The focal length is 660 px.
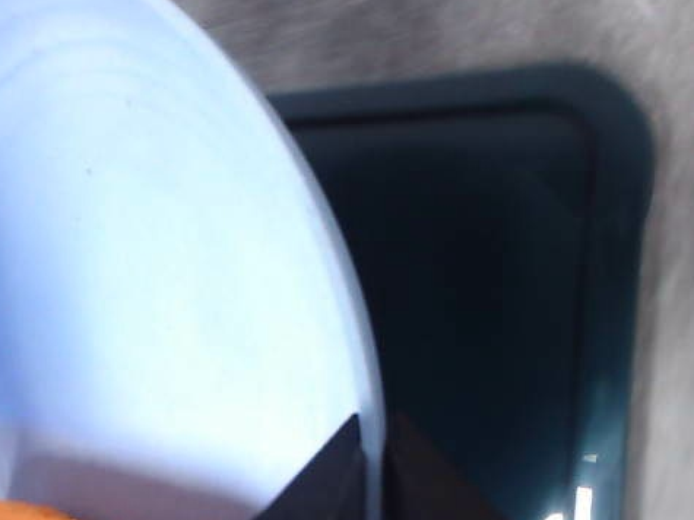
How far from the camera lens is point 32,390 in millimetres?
195

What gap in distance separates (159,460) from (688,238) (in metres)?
0.143

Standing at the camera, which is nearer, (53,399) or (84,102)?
(84,102)

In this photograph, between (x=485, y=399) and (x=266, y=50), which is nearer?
(x=485, y=399)

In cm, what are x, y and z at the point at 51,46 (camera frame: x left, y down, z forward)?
(6.7, -4.9, 15.4)

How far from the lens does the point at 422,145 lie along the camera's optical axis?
19.8cm

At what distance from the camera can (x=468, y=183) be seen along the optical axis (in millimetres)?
189

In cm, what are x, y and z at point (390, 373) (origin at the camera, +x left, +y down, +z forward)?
(-1.3, 3.5, 20.1)

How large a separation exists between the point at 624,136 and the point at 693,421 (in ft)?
0.234

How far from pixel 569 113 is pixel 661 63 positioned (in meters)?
0.025

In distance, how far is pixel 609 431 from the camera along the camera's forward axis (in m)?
0.163

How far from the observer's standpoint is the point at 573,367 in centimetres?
16.9

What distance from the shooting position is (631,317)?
16.1 centimetres

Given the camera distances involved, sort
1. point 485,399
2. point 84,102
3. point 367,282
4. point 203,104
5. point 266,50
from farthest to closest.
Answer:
point 266,50, point 367,282, point 485,399, point 84,102, point 203,104

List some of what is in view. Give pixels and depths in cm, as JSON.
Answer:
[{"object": "tray", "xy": [479, 263], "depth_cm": 18.6}]

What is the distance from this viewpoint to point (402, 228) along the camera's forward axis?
0.200 meters

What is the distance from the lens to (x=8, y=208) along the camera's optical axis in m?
0.186

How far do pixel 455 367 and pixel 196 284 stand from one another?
0.078 meters
